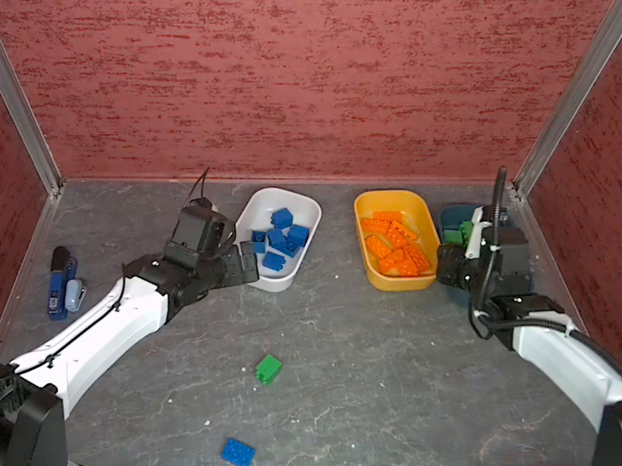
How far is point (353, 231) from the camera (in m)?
1.123
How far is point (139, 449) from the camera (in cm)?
83.6
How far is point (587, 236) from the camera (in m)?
1.042
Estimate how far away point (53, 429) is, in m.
0.439
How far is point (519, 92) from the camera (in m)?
1.072
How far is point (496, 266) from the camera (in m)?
0.681
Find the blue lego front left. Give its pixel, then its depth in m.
(237, 452), 0.811 m
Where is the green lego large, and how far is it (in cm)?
(268, 367), 89.8 cm
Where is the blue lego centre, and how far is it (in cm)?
(297, 236), 109.6 cm
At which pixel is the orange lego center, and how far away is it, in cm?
(374, 242), 109.9 cm
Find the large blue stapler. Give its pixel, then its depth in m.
(64, 267), 1.048 m
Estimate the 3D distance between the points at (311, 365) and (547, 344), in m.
0.451
